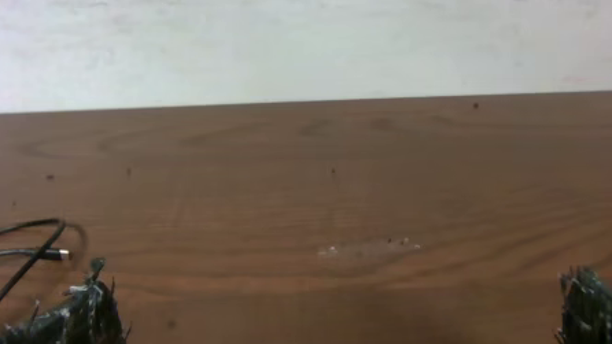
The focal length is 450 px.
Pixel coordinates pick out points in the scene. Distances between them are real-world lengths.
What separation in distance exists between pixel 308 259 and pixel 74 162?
0.324 metres

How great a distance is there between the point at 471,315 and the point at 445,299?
21 millimetres

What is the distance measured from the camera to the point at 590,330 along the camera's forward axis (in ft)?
0.259

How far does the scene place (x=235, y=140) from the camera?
536mm

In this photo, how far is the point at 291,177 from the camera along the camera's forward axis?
0.457 metres

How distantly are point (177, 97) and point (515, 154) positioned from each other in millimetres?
424

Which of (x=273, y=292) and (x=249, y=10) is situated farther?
(x=249, y=10)

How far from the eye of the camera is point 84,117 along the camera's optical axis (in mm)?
631

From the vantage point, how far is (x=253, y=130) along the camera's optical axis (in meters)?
0.554

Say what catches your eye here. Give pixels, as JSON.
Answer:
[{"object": "cables", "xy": [14, 285]}]

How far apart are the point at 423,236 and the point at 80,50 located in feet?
1.571

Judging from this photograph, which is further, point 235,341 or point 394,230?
point 394,230

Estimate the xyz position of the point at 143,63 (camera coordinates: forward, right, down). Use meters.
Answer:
(0.578, -0.206, -0.139)

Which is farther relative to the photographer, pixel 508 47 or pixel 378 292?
pixel 508 47

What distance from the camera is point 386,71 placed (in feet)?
1.890

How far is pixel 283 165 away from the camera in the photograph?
477 mm

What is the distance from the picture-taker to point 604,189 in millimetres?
392

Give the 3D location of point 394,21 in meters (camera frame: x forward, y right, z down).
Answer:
(0.542, 0.110, -0.187)
